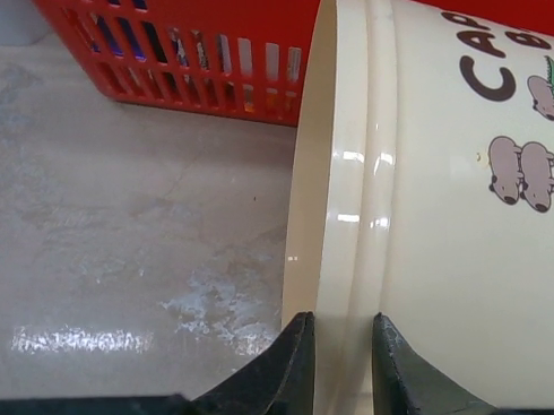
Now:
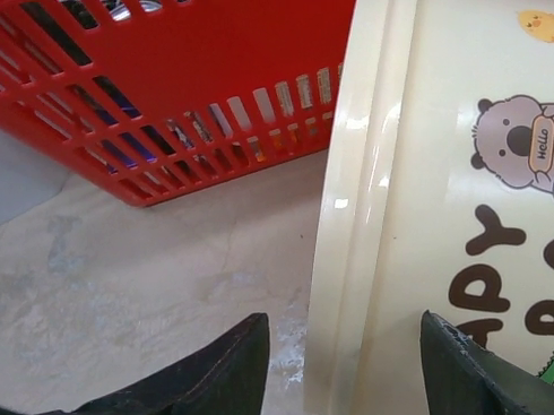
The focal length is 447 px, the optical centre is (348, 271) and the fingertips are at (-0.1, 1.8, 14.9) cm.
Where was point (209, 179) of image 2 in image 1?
[191, 104]
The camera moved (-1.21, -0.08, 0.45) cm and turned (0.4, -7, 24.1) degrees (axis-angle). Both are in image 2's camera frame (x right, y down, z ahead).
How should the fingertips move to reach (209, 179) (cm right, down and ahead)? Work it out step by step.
Same point in image 1: (191, 104)
Lens distortion: small, but the parallax is too slight for a reliable depth
Depth by eye ≈ 37.2 cm
Right of the camera = (x − centre x) × depth ÷ focal length = (209 − 348) × 37.2 ÷ 447 = -11.6 cm
Down from the camera = (y − centre y) × depth ÷ focal length = (179 − 271) × 37.2 ÷ 447 = -7.7 cm
Offset = (right, down, depth) − fingertips = (-11.6, -7.7, 37.2) − (-0.1, 1.8, 14.9) = (-11.5, -9.5, 22.3) cm
Is that point where the fingertips would close? no
